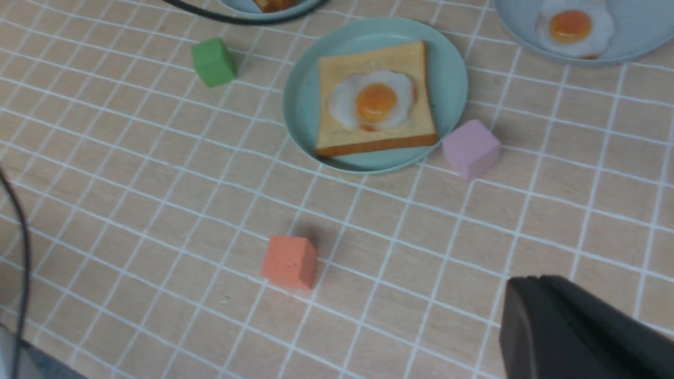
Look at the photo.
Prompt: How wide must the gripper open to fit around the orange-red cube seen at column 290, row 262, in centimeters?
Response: In reality, the orange-red cube seen at column 290, row 262 is 4.8 centimeters wide.

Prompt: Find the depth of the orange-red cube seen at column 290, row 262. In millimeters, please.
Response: From the lens, the orange-red cube seen at column 290, row 262 is about 407 millimeters away.

